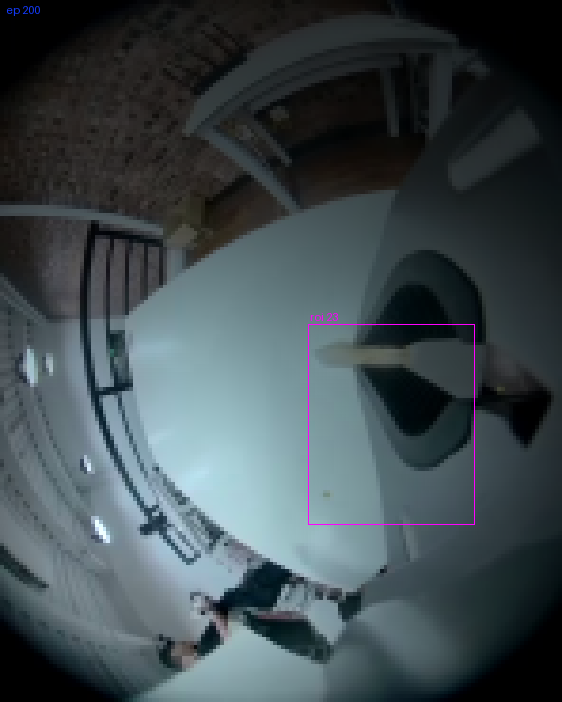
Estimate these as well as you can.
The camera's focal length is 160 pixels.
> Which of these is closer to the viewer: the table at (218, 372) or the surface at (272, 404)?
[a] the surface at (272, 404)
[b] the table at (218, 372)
a
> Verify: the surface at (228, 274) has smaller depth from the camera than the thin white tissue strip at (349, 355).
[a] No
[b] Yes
a
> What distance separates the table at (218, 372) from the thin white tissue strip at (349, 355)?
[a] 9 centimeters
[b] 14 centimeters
b
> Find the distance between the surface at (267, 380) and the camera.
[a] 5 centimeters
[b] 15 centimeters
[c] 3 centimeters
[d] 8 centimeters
b
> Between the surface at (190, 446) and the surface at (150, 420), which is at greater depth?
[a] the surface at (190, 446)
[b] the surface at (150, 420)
b
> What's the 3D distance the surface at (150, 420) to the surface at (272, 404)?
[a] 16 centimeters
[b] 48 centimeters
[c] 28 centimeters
b
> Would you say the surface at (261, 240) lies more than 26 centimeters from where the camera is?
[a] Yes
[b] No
b
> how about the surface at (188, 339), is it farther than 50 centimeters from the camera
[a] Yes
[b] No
b
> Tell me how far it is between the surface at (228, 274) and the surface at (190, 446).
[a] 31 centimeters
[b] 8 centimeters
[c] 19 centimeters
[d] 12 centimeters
a
